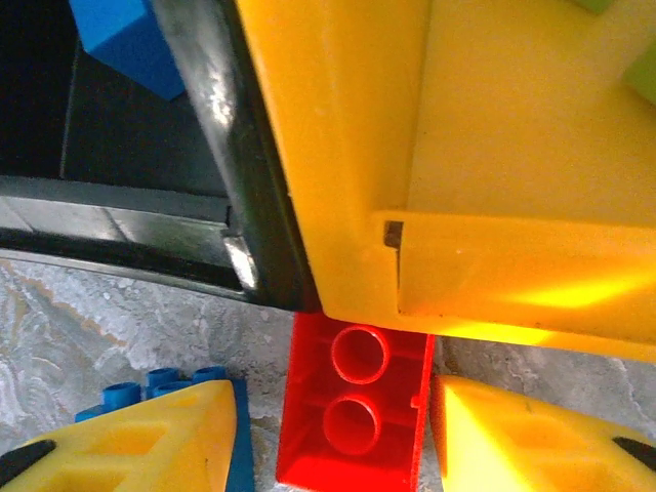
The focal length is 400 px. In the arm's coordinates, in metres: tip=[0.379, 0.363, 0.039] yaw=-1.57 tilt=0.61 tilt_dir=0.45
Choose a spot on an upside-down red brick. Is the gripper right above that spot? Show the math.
Upside-down red brick: pixel (357, 410)
Where the gripper would land: (334, 397)
Error right in the image ~ 0.005 m
Error up in the image ~ -0.004 m
Image right, in the arm's axes = (cos(yaw), sin(yaw)) = (cos(-1.57), sin(-1.57)) = (0.001, -1.000)
Image up, in the arm's axes = (-sin(yaw), cos(yaw)) = (1.000, 0.001)
Move = error right * image right + error up * image up = 0.005 * (0.001, -1.000) + (-0.004) * (1.000, 0.001) = (-0.004, -0.005) m
Goal = tip + move = (0.379, 0.363) + (-0.004, -0.005) = (0.375, 0.358) m
Length of the move = sqrt((-0.004)**2 + (-0.005)**2) = 0.006 m
Lined up (within 0.02 m)? 0.006 < 0.02, so yes
